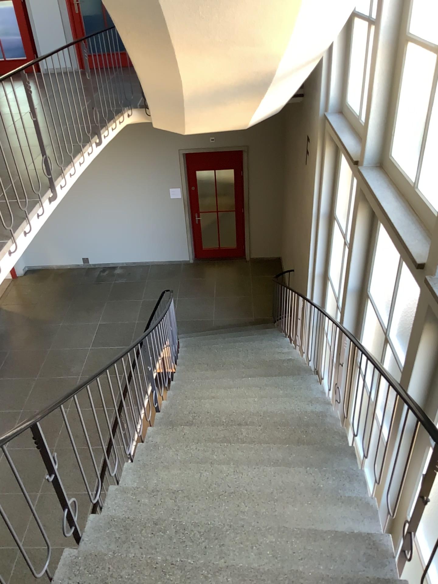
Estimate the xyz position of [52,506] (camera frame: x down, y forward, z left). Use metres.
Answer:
(1.00, 2.19, 0.75)

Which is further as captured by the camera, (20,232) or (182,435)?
(182,435)

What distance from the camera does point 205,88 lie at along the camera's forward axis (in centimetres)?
404

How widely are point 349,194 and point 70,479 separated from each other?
346cm

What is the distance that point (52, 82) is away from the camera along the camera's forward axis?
3979mm

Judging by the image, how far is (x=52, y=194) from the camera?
400cm

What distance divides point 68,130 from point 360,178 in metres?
2.54

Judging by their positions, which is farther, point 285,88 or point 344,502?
point 285,88

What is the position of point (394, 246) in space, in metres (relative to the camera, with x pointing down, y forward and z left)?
(-0.25, 3.12, -1.14)

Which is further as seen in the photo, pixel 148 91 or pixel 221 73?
pixel 148 91

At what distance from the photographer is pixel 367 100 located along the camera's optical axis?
3.75 metres

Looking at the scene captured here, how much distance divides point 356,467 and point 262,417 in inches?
41.3

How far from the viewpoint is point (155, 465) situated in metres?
3.35

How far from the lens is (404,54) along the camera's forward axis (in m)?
3.36

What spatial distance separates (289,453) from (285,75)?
297 cm

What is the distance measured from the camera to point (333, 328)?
4562 millimetres

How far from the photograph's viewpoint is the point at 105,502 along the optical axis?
9.44ft

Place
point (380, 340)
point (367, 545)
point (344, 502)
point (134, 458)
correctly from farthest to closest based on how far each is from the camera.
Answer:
point (380, 340)
point (134, 458)
point (344, 502)
point (367, 545)

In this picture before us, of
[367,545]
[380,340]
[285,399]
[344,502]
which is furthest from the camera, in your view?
[285,399]

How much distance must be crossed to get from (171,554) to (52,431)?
2.70 ft

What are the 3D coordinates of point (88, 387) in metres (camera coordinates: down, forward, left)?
(0.58, 2.74, 0.73)

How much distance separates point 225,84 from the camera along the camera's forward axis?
13.0 feet

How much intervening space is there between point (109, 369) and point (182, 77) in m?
2.30
